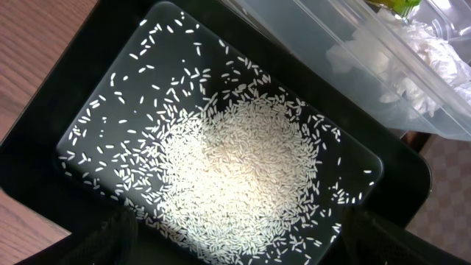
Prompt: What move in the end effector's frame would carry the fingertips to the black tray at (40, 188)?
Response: 0.144 meters to the left / 0.041 meters down / 0.067 meters forward

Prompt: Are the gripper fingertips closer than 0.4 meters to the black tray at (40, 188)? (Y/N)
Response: Y

